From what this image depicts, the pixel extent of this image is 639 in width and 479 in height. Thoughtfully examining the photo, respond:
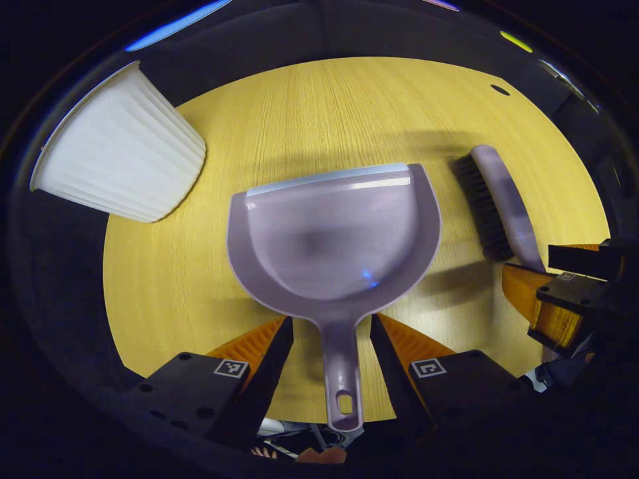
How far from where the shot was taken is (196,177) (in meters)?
0.243

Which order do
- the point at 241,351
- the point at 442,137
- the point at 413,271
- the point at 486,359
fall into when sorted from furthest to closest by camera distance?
the point at 442,137 → the point at 413,271 → the point at 241,351 → the point at 486,359

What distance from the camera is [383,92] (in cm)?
23.0

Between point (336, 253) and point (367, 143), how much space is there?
0.491 feet

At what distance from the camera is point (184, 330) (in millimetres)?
214

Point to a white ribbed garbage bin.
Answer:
[116, 162]

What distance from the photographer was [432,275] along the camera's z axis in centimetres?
17.7

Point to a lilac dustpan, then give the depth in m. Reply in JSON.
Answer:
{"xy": [332, 239], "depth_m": 0.188}

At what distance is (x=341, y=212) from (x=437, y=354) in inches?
5.90

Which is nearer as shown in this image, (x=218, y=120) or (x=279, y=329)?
(x=279, y=329)

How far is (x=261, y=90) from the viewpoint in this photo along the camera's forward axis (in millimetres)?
271

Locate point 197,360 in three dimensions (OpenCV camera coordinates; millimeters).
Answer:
(-59, 64, 73)

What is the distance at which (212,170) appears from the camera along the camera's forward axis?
25.0cm

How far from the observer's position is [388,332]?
0.365 ft

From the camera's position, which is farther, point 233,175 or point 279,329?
point 233,175

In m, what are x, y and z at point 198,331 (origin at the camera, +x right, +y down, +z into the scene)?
(-0.153, 0.129, 0.211)

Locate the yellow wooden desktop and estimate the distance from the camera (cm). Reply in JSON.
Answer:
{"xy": [316, 113], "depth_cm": 23.8}

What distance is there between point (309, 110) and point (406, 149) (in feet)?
0.473

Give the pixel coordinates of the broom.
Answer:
(499, 203)

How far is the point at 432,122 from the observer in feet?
0.684

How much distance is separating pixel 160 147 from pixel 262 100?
0.632 ft
